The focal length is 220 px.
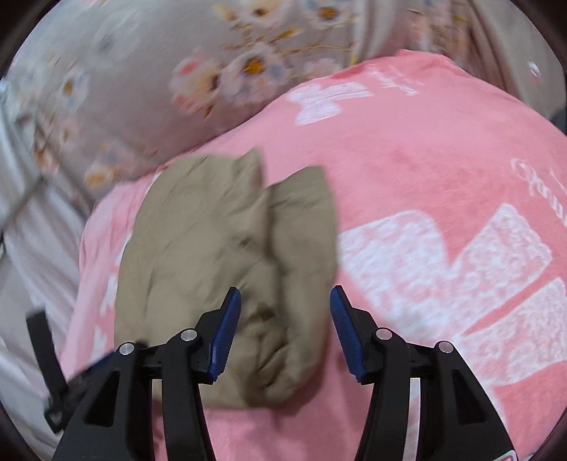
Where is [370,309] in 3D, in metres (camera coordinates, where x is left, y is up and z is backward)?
(-0.073, -0.060, -0.171)

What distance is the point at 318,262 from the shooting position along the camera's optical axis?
0.19 m

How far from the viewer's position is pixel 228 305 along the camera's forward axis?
0.323 feet

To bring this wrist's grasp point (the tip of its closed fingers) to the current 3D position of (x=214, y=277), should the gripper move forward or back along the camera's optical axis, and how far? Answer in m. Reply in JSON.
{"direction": "forward", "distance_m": 0.035}

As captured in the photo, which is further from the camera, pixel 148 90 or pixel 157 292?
pixel 148 90

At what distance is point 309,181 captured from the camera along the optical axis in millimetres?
255

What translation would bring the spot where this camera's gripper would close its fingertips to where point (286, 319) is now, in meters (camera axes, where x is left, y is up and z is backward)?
(0.000, -0.025, -0.030)

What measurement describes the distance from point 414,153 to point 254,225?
0.791 ft

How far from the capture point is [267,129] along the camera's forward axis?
19.38 inches

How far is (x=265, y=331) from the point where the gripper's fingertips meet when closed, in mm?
37

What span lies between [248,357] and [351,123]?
0.41 metres

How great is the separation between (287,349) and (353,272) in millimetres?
95

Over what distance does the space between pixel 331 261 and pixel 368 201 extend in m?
0.09

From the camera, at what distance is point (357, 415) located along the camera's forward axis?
0.388ft

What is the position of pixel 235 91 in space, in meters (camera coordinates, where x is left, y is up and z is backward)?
(0.151, 0.444, -0.550)

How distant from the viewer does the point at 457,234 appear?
16.6cm

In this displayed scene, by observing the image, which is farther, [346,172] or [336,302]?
[346,172]

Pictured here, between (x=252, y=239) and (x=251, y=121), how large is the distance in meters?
0.56

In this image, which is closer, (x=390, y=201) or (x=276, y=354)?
(x=276, y=354)

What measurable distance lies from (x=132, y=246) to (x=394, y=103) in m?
0.54

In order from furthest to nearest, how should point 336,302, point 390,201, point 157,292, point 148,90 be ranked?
point 148,90 > point 390,201 > point 157,292 > point 336,302

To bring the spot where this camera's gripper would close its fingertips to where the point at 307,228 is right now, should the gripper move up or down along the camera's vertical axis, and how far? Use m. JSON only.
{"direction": "up", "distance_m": 0.046}

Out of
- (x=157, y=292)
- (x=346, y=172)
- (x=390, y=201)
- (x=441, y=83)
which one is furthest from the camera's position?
(x=441, y=83)

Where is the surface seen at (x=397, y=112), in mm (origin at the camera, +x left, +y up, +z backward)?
(-218, 243, -336)

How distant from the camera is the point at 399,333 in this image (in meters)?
0.15

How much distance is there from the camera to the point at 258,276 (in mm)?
164

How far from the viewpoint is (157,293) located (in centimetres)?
17.4
